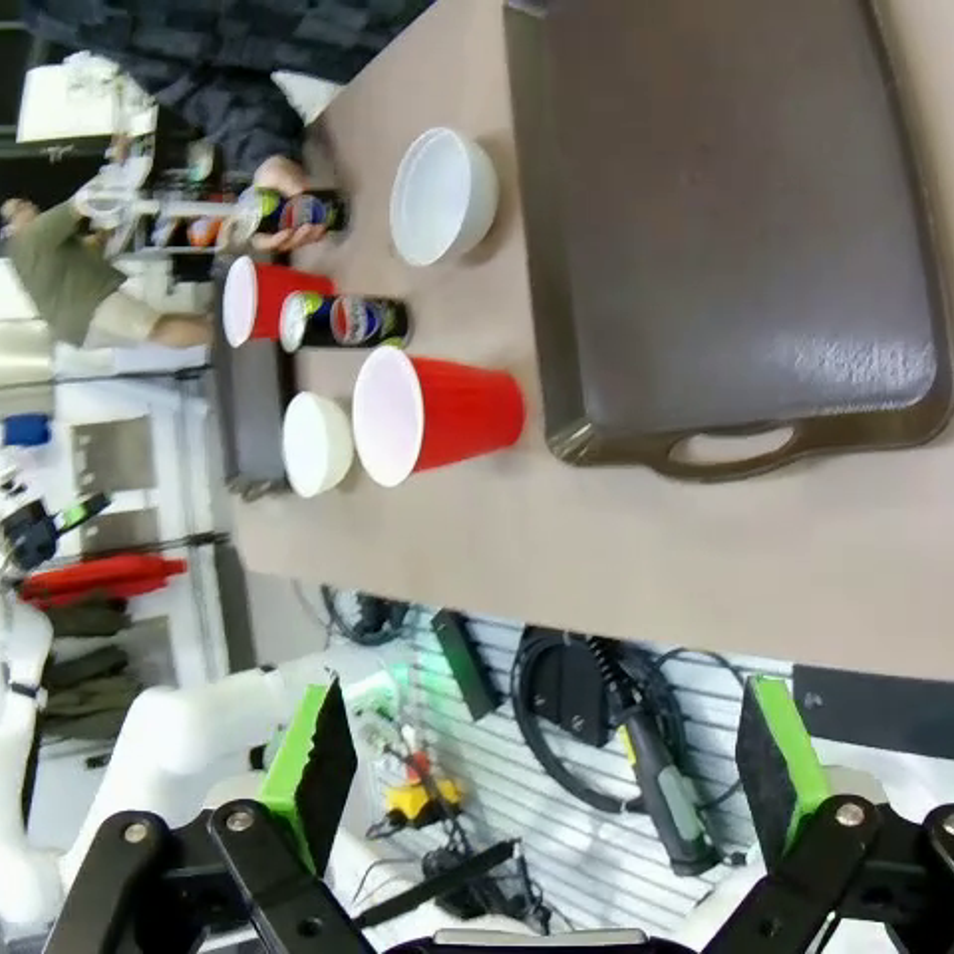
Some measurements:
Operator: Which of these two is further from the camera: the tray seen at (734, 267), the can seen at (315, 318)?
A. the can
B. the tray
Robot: A
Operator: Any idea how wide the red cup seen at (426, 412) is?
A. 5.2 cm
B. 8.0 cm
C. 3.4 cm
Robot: B
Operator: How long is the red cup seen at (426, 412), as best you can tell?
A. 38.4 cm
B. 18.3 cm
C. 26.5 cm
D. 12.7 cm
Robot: D
